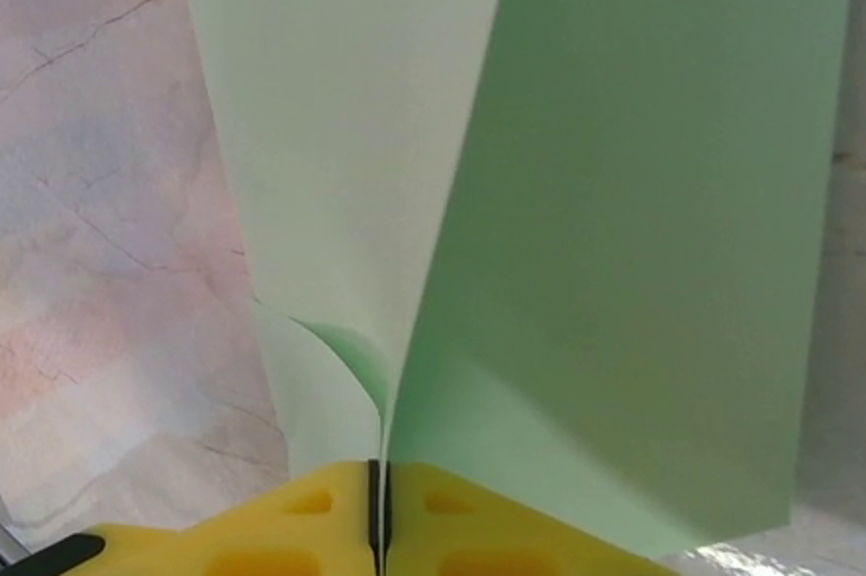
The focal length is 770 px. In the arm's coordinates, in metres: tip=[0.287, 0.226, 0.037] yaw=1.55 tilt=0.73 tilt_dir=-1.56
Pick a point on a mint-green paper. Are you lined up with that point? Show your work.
Mint-green paper: pixel (588, 318)
Where the gripper would land if lowered vertically: (500, 396)
Gap right in the image: about 0.011 m
Gap up in the image: about 0.019 m
Image right, in the arm's axes = (cos(yaw), sin(yaw)) = (cos(1.55), sin(1.55)) = (0.021, 1.000)
Image up, in the arm's axes = (-sin(yaw), cos(yaw)) = (-1.000, 0.021)
Move = gap right * image right + gap up * image up = 0.011 * (0.021, 1.000) + 0.019 * (-1.000, 0.021) = (-0.019, 0.011) m
Goal = tip + move = (0.287, 0.226) + (-0.019, 0.011) = (0.268, 0.237) m
Length of the move = sqrt((-0.019)^2 + 0.011^2) = 0.022 m
Lined up (within 0.02 m)? 0.022 >= 0.02, so no
